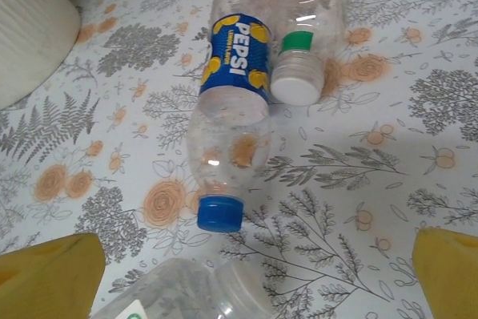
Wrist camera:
(1) Which direction, left or right as seen in the image, should the Pepsi bottle at (228, 111) be nudged to get it farther from the white-cap bottle at (304, 39)?
Solution: left
(2) Numbering them 1 and 2 from the left in this photo, which gets number 1, the white-cap bottle at (304, 39) or the Pepsi bottle at (228, 111)?
Solution: the Pepsi bottle
(3) Scanning this photo from bottom to top, which do you reach first, the white-cap bottle at (304, 39) or the Pepsi bottle at (228, 111)?
Solution: the Pepsi bottle
